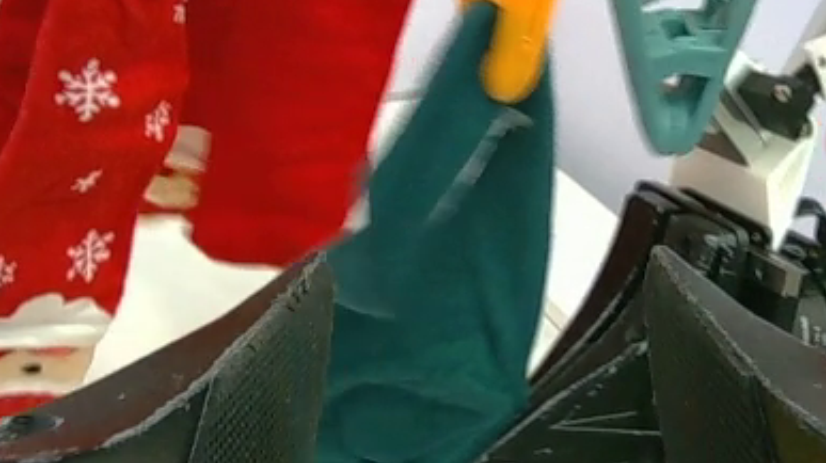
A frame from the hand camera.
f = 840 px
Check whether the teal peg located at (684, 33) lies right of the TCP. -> yes
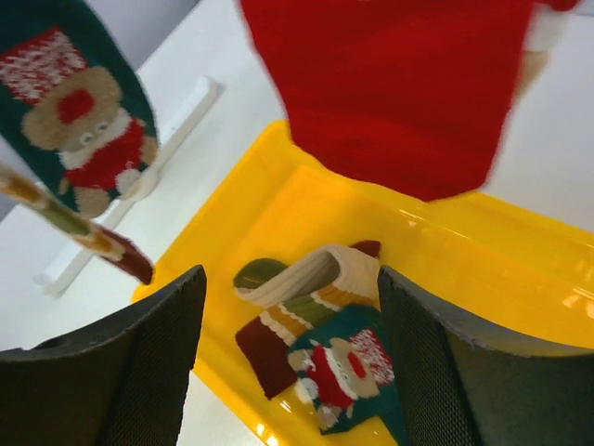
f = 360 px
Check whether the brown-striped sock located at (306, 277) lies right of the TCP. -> yes
